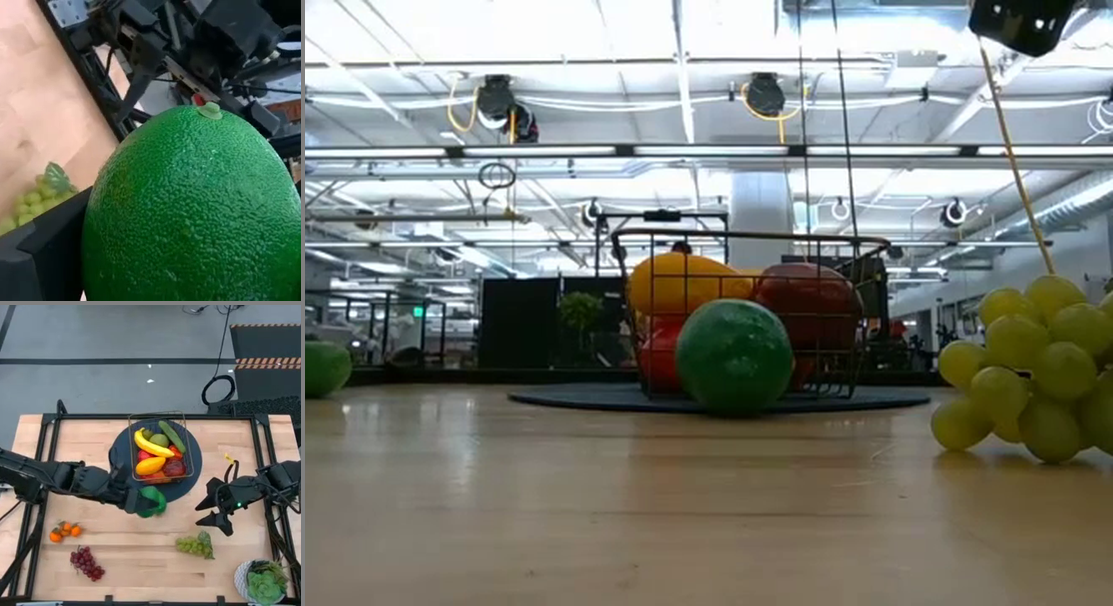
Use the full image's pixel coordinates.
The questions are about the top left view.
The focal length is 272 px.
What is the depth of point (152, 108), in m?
2.770
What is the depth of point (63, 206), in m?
0.085
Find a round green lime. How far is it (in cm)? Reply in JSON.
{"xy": [195, 208], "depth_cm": 6.6}
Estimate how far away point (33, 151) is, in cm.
42.4
